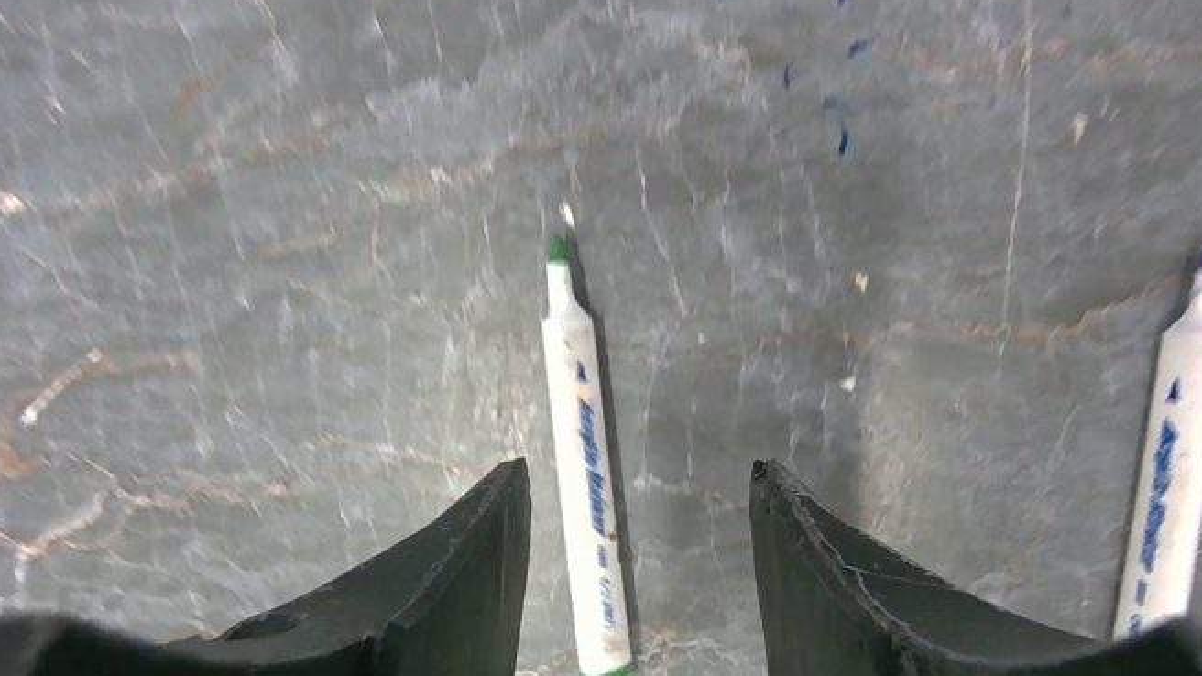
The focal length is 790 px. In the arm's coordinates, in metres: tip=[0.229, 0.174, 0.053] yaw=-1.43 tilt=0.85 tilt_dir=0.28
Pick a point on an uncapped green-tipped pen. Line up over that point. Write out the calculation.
Uncapped green-tipped pen: at (585, 477)
Where the gripper would land: (673, 446)
Error right in the image ≈ -0.020 m
Error up in the image ≈ -0.007 m
Image right, in the arm's axes = (cos(yaw), sin(yaw)) = (cos(-1.43), sin(-1.43)) = (0.140, -0.990)
Image up, in the arm's axes = (-sin(yaw), cos(yaw)) = (0.990, 0.140)
Move = error right · image right + error up · image up = -0.020 · (0.140, -0.990) + (-0.007) · (0.990, 0.140) = (-0.010, 0.019) m
New position = tip + move = (0.229, 0.174) + (-0.010, 0.019) = (0.219, 0.193) m
Length of the move = √((-0.010)² + 0.019²) = 0.021 m
Lined up before moving (within 0.02 m)? 0.021 ≥ 0.02, so no
